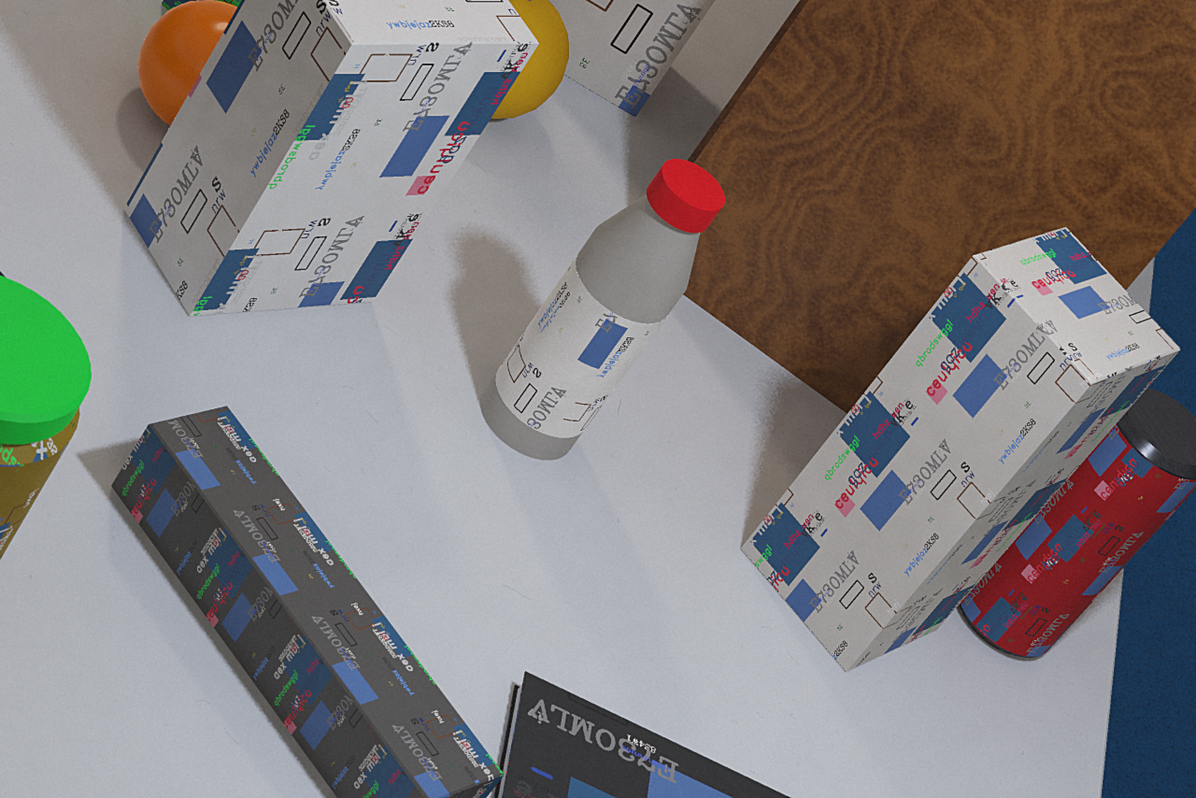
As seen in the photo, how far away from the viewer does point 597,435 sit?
1415 mm

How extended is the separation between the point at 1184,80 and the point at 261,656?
486mm

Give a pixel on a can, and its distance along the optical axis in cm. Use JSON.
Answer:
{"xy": [1088, 529], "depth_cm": 140.3}

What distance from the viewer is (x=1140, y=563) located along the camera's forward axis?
3083 mm

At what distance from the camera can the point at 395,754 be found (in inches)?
45.61

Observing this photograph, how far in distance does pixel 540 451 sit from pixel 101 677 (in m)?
0.28

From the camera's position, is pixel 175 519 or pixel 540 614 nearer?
pixel 175 519

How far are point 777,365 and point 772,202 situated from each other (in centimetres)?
8.5

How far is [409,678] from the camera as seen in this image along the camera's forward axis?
46.84 inches

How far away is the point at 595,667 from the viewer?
1.31 meters

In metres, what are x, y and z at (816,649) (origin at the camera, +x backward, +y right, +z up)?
(-1.388, 0.095, -0.109)

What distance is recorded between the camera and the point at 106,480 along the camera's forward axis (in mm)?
1239

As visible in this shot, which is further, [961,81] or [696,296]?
[696,296]

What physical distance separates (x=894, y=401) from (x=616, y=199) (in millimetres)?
261

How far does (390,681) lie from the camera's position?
1183mm

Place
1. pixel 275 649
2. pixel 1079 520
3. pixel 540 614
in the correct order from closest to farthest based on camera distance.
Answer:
pixel 275 649
pixel 540 614
pixel 1079 520

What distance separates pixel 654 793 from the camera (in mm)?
1257

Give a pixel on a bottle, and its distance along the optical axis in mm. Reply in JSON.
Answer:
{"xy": [601, 315], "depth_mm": 1330}

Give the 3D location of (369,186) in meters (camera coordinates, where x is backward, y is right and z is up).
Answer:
(-1.326, -0.095, 0.088)
